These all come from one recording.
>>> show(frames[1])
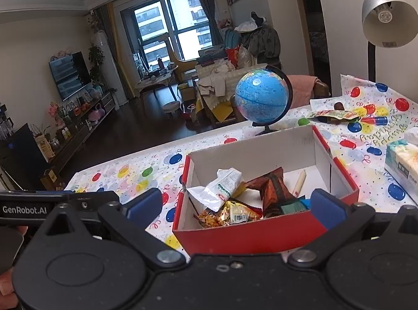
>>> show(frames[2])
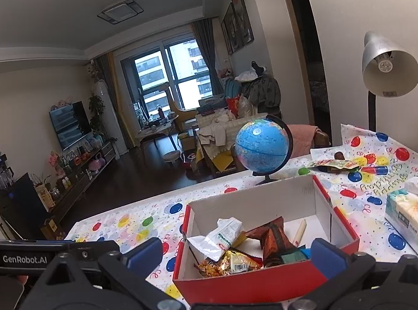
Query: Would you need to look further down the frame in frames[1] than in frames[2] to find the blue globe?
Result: no
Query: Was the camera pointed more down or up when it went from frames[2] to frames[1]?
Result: down
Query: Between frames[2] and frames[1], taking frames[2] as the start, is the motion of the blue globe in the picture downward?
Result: no
